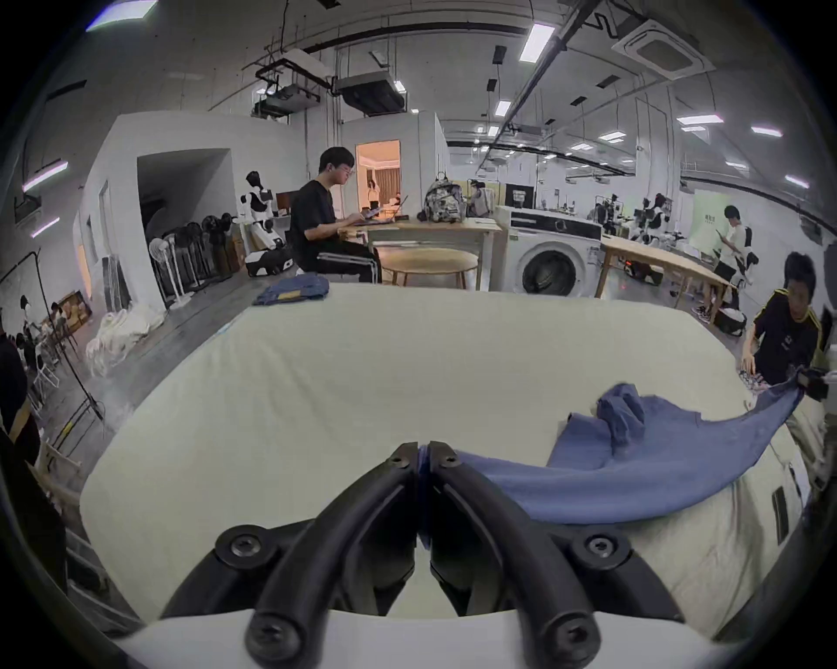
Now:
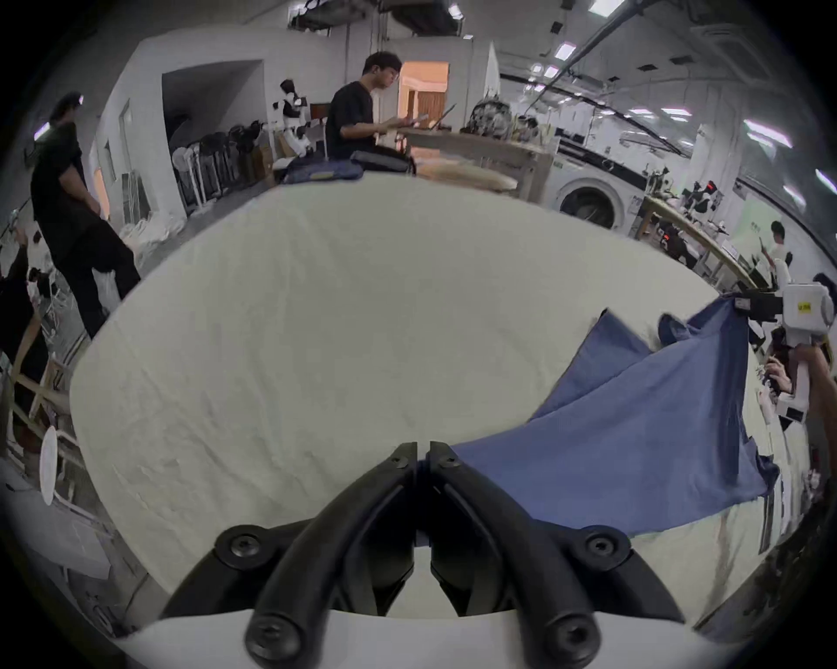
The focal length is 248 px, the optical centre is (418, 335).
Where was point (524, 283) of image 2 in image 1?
[493, 407]
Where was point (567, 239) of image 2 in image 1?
[532, 330]
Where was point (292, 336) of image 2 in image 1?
[290, 503]
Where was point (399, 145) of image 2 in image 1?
[361, 239]
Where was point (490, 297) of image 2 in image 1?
[461, 436]
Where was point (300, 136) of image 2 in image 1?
[268, 229]
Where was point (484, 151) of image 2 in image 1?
[442, 234]
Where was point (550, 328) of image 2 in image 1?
[521, 453]
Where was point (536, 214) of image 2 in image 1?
[499, 305]
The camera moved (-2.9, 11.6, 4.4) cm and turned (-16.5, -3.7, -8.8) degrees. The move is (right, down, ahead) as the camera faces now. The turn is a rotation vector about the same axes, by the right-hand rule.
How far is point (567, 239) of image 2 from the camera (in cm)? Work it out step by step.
Match in image 1: (532, 330)
Lens distortion: too large to triangulate
Depth ≈ 56.1 cm
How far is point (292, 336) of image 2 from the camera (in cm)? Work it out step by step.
Match in image 1: (290, 503)
Lens distortion: too large to triangulate
Depth ≈ 27.6 cm
